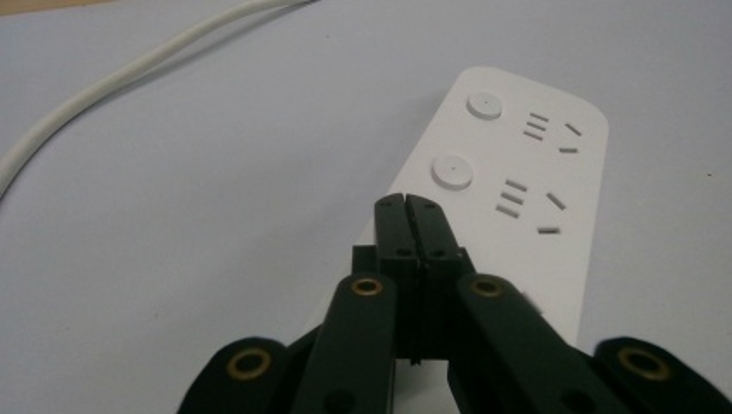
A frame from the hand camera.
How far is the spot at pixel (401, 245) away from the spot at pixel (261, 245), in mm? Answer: 79 mm
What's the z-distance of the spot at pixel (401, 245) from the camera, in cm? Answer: 8.2 cm
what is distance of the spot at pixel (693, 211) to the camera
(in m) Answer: 0.172 m
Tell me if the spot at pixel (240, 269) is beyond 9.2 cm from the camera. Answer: yes
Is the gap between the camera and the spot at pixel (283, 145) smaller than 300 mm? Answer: yes
